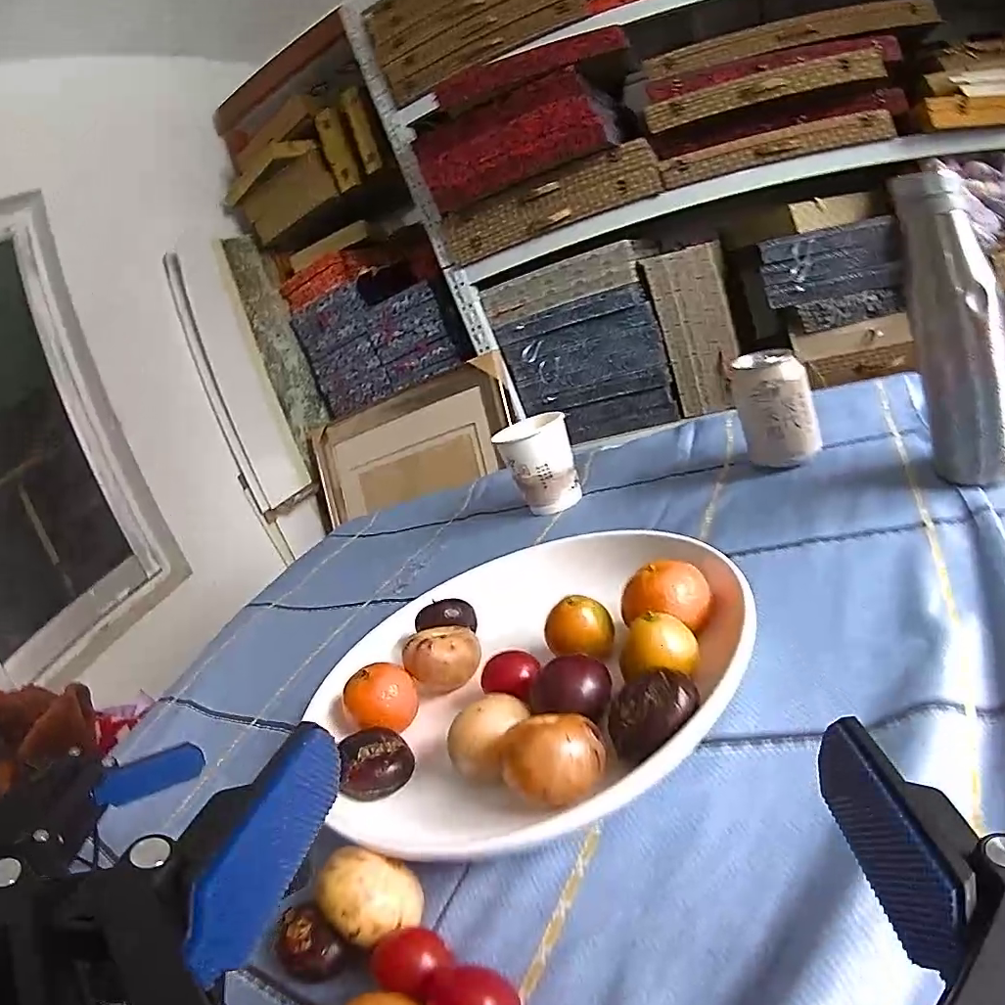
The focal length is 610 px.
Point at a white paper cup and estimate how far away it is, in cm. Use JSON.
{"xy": [536, 448], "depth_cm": 55.1}
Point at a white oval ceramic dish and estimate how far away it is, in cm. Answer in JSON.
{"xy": [438, 819], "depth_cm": 25.4}
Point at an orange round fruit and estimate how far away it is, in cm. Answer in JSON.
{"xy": [379, 695], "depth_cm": 31.0}
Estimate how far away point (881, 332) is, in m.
1.130
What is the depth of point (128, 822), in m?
0.334
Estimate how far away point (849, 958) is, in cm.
14.0
